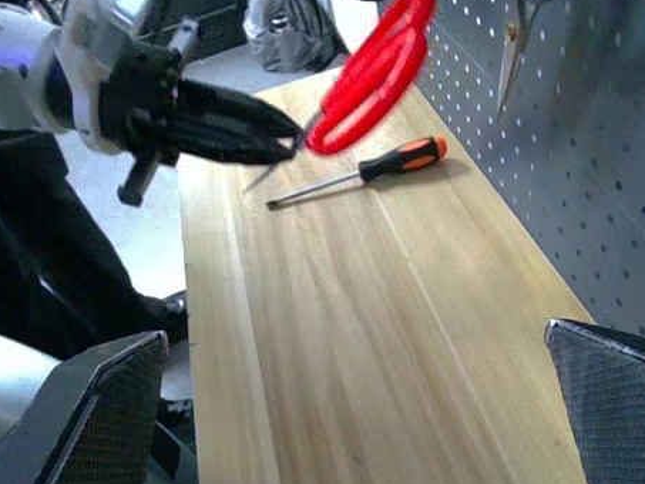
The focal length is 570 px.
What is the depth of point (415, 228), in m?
0.488
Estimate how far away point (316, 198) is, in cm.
54.6
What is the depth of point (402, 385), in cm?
38.4
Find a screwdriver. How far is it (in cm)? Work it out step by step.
Pixel: (420, 153)
Edge pixels: (266, 205), (446, 145)
Apparent size = √((446 − 266)² + (205 − 145)²) = 190 px
Real size ≈ 18.1 cm
Depth = focal length × real size / apparent size = 570 × 18.1 / 190 = 54.3 cm
